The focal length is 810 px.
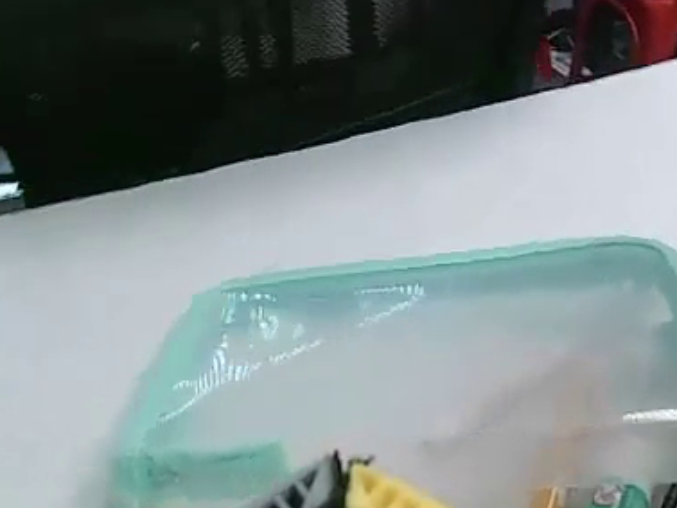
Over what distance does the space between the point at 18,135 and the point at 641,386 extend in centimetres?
46.6

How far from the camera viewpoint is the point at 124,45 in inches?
22.27

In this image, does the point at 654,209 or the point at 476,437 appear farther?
the point at 654,209

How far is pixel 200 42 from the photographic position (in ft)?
1.91

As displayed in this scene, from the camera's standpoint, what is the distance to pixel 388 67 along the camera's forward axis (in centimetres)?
64.6

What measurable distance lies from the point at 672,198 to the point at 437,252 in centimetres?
12.1

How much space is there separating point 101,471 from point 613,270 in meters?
0.23

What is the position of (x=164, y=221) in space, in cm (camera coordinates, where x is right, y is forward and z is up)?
(-9.3, 44.6, 1.7)

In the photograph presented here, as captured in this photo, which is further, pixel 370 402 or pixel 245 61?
pixel 245 61

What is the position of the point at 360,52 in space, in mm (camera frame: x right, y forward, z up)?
(17, 631, 152)

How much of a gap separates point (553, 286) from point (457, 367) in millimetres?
65

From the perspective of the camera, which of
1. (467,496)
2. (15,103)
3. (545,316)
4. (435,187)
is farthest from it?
(15,103)

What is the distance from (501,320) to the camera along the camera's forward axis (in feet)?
1.13

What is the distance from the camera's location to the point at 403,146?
18.63 inches

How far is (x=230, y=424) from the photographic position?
319 millimetres

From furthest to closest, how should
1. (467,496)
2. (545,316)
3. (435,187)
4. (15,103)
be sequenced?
(15,103)
(435,187)
(545,316)
(467,496)

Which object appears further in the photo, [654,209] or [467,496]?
[654,209]

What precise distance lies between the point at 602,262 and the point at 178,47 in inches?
13.82

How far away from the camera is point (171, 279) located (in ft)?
1.32

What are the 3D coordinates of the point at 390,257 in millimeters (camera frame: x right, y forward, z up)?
(25, 391, -2)

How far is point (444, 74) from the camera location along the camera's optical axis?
26.27 inches

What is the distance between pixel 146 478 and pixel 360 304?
0.394ft

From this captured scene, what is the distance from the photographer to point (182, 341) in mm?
364
